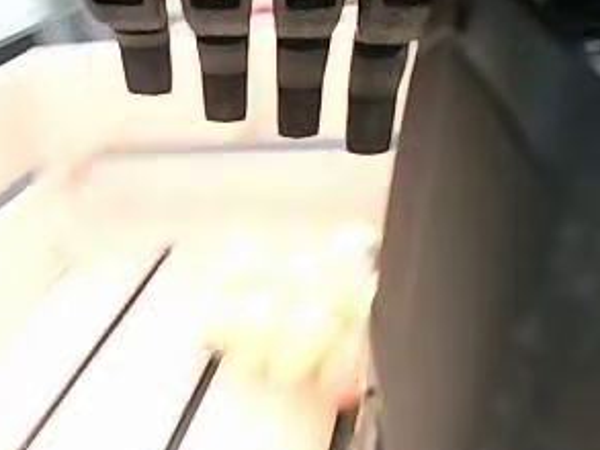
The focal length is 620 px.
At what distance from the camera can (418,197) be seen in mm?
69

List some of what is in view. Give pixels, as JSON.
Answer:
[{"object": "grapes", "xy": [291, 307]}]

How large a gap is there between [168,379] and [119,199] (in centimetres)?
13.5

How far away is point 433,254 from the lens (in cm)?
6.8

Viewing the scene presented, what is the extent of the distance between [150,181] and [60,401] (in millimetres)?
135

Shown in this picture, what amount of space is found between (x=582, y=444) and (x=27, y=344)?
289mm

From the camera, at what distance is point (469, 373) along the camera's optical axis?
0.067 m

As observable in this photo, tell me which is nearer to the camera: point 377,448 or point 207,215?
point 377,448

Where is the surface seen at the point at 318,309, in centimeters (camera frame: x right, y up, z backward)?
(0.7, -3.2, -24.6)

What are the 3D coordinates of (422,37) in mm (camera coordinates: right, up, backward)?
(13, 20, -66)

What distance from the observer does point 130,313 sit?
12.24 inches

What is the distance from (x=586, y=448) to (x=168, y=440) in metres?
0.202

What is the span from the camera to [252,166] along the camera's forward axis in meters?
0.335

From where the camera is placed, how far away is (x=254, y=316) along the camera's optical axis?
253 millimetres

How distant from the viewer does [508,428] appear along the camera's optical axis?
2.64 inches

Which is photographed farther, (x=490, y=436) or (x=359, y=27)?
(x=359, y=27)

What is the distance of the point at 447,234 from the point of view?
0.216ft
